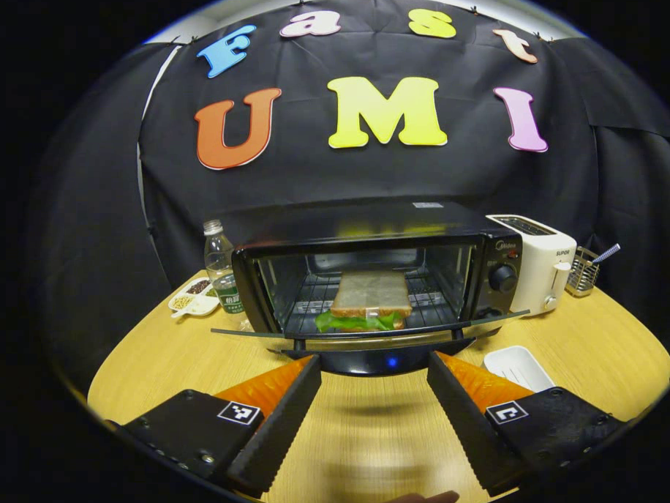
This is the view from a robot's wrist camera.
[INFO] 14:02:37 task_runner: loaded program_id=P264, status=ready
How much distance separates the camera from the spot at pixel <366, 148>? Reply in plain English. Roughly 61.5 centimeters from the viewpoint.
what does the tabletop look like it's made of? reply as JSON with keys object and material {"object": "tabletop", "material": "wood or wood-look laminate"}
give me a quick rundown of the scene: A two-jaw gripper is facing a black toaster oven on a wooden-look table, with its door open and a sandwich inside. Around it are a plastic bottle, a white toaster, a white dish and a metal utensil holder. Behind the table hangs black cloth with colourful letters on it.
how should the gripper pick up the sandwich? Gently, from both sides, without squashing it.
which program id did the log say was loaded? P264
Quick one: depth of the spot at pixel <243, 392>? Reply in plain English. Depth: 9.1 centimeters.
